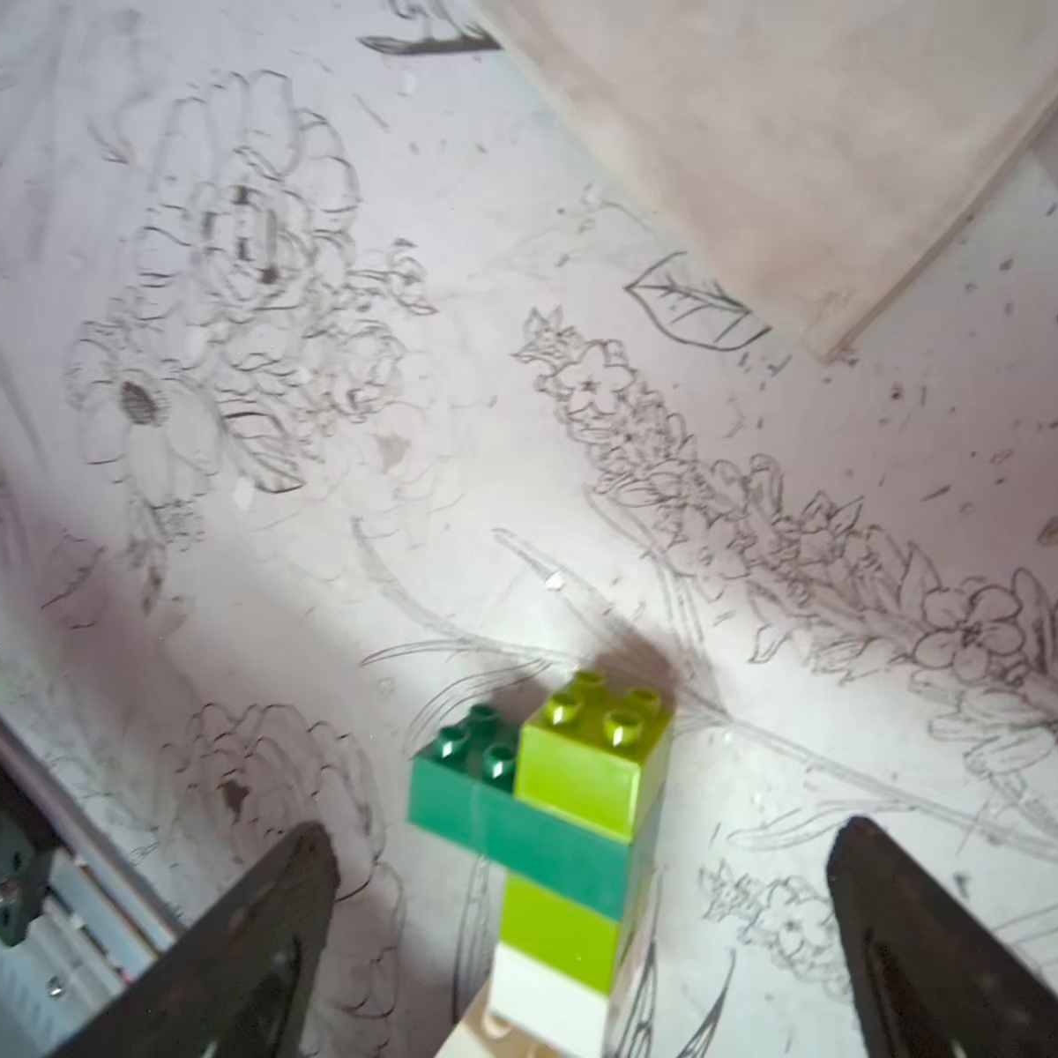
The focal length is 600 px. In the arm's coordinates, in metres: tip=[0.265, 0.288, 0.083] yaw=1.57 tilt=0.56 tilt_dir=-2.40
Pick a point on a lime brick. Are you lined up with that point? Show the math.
Lime brick: at (598, 740)
Going straight down, the gripper lands at: (688, 700)
Gap right in the picture ~ -0.016 m
Gap up in the picture ~ -0.003 m
Picture right, in the arm's axes = (cos(yaw), sin(yaw)) = (cos(1.57), sin(1.57)) = (0.001, 1.000)
Picture up, in the arm's axes = (-sin(yaw), cos(yaw)) = (-1.000, 0.001)
Move = gap right * picture right + gap up * picture up = -0.016 * (0.001, 1.000) + (-0.003) * (-1.000, 0.001) = (0.003, -0.016) m
Goal = tip + move = (0.265, 0.288) + (0.003, -0.016) = (0.268, 0.272) m
Distance to move = sqrt(0.003**2 + (-0.016)**2) = 0.016 m
Lined up (within 0.02 m)? 0.016 < 0.02, so yes
